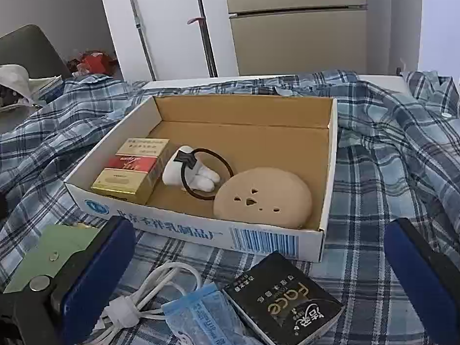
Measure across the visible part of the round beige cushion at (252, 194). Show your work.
Actual span ~ 8.1 cm
Endpoints: (219, 190), (312, 202)
Apparent span = sqrt((312 - 219)**2 + (202 - 190)**2) = 94 px
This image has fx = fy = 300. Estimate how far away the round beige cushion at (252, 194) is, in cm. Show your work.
Depth = focal length * actual span / apparent span = 300 * 8.1 / 94 = 25.9 cm
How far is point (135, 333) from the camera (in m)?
0.166
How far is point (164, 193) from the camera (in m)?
0.286
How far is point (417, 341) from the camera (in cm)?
13.9
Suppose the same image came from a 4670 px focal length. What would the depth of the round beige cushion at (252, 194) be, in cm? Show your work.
Depth = focal length * actual span / apparent span = 4670 * 8.1 / 94 = 402.4 cm
